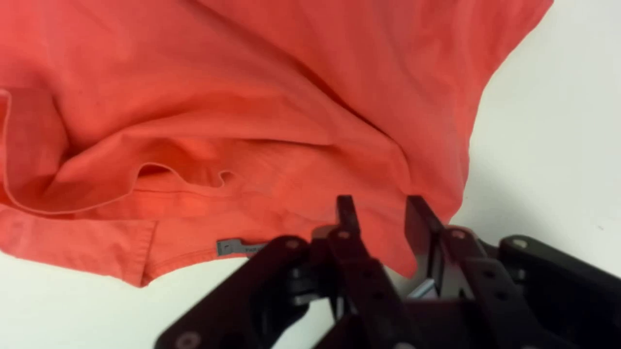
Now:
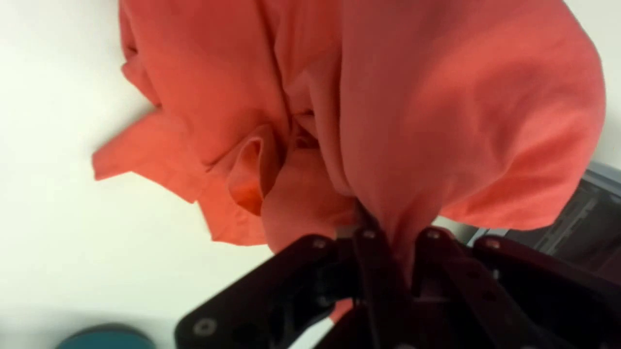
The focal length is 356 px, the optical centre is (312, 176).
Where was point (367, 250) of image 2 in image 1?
on the gripper
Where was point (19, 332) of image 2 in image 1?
out of view
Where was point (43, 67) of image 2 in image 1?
out of view
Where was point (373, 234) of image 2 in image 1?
on the gripper
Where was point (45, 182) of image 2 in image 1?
out of view
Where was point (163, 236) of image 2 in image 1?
out of view
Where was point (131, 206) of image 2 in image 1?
out of view
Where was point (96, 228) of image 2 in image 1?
out of view
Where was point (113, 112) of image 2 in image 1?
out of view
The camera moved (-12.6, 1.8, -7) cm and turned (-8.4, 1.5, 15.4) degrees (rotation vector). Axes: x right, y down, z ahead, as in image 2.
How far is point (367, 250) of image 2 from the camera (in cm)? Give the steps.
Match in image 1: it moves with the camera, so can't triangulate
Depth by eye ≈ 11.3 cm
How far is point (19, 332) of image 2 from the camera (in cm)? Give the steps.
Match in image 1: out of view, so can't triangulate
Depth by eye ≈ 33.4 cm
